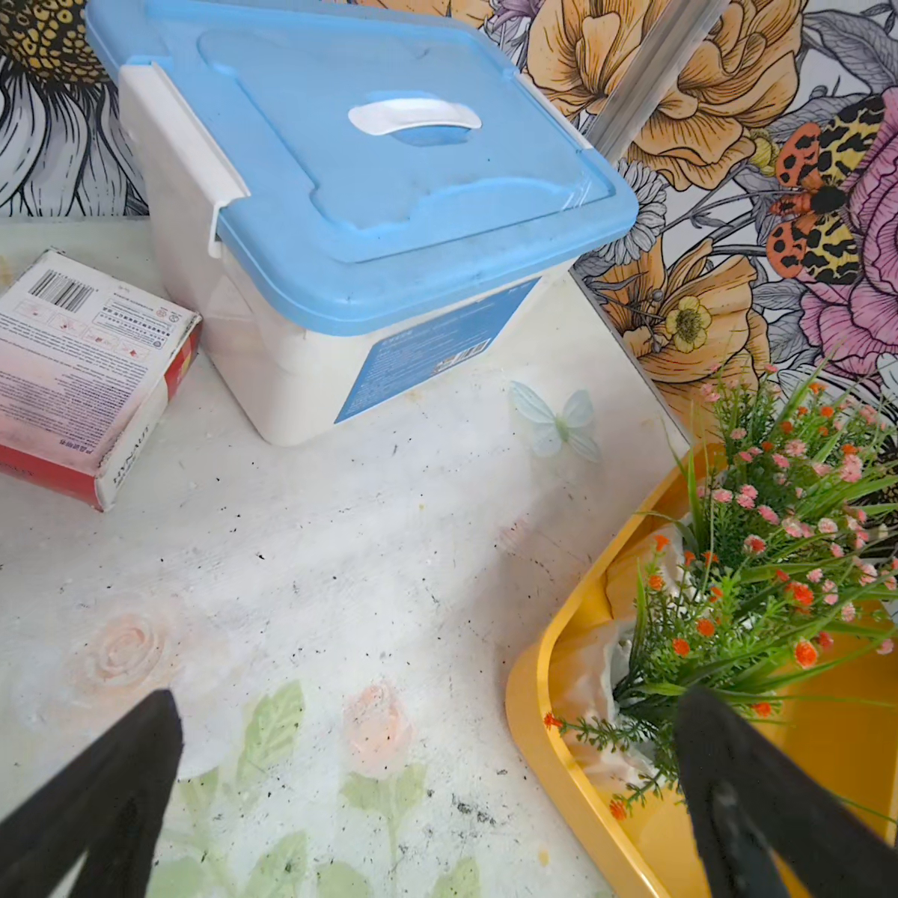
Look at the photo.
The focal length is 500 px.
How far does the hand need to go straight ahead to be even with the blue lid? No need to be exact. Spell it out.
Twenty-seven centimetres.
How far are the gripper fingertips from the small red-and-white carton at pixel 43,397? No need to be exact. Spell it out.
Thirty centimetres.
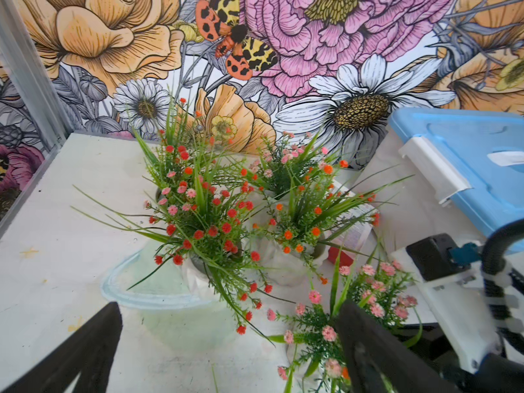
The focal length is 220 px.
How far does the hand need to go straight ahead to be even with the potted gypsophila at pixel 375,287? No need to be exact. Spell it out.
Nine centimetres.
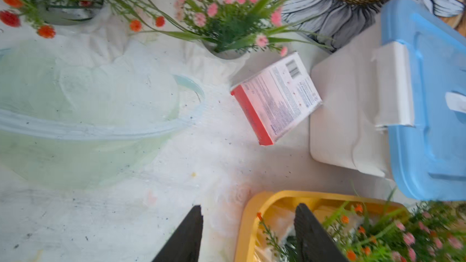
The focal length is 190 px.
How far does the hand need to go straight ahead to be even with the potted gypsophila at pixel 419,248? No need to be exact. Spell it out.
Eight centimetres.
